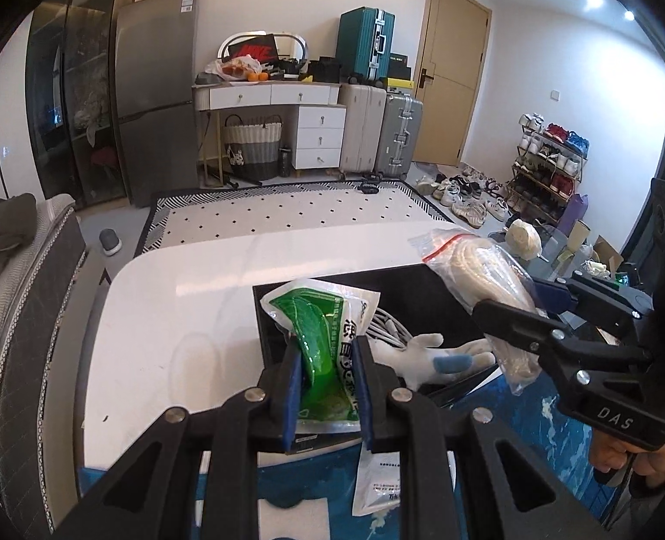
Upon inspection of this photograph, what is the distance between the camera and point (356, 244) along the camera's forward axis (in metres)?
0.366

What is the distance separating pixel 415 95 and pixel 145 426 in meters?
2.817

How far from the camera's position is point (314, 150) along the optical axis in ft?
5.703

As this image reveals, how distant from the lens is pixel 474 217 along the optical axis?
5.536 feet

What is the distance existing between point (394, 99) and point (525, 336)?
201.7 centimetres

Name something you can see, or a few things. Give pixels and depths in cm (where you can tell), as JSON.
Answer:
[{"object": "blue mat", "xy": [522, 425], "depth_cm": 17.9}, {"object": "loose flat packet", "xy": [378, 481], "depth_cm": 14.2}, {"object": "white tabletop", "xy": [192, 307], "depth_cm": 25.1}, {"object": "black box", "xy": [440, 290]}, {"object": "white glove", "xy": [422, 355], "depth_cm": 16.6}, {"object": "green sachet", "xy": [320, 333], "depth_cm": 10.8}]

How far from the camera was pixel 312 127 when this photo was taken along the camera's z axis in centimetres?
161.1

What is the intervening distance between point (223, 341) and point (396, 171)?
6.942 ft

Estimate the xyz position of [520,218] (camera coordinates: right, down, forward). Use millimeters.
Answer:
(1669, -463, 1901)

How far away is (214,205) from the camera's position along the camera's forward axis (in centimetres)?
148.9

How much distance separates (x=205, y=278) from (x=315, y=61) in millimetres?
1788

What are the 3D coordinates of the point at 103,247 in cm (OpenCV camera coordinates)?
(-123.4, -13.0, 104.1)

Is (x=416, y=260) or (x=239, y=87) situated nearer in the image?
(x=416, y=260)

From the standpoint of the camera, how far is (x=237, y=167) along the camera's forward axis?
1.732 meters

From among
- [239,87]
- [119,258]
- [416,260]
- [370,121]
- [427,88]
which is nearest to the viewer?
[416,260]

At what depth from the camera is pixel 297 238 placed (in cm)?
35.9

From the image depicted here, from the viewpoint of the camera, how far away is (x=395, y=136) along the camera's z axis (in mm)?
1826

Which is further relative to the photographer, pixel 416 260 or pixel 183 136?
pixel 183 136
